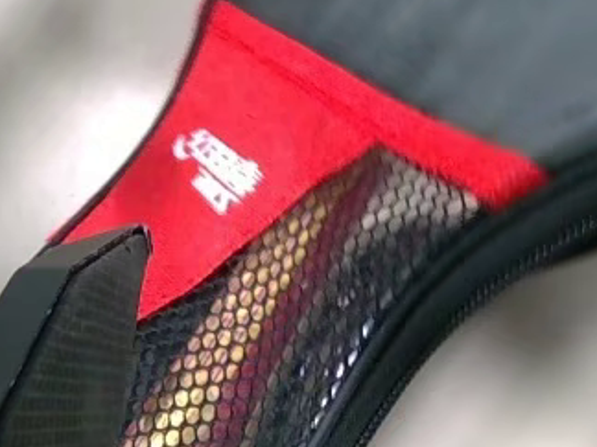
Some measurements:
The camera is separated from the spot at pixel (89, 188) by 9.8 in.
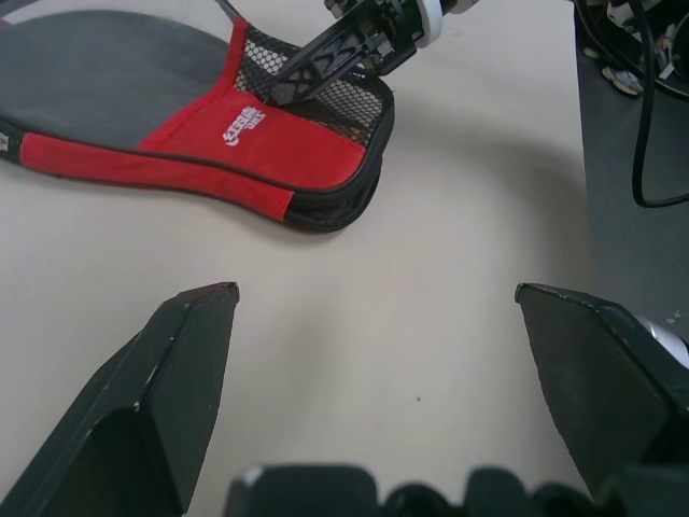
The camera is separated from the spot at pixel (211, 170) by 9.4 in.
